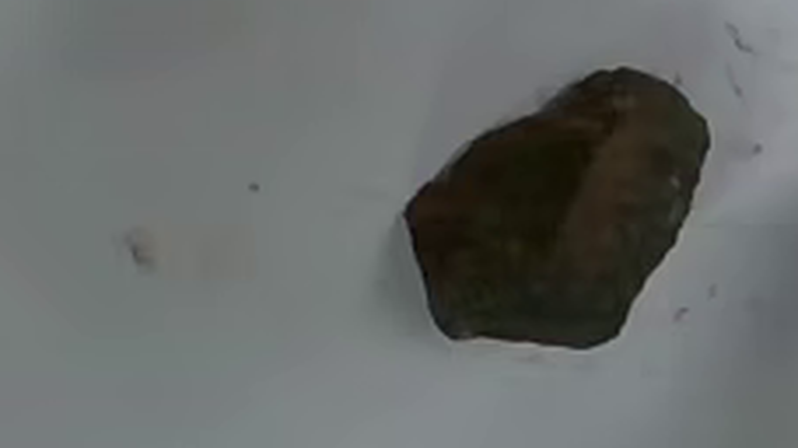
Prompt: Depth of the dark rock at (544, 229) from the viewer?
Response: 128mm

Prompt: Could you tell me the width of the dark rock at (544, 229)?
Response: 31mm

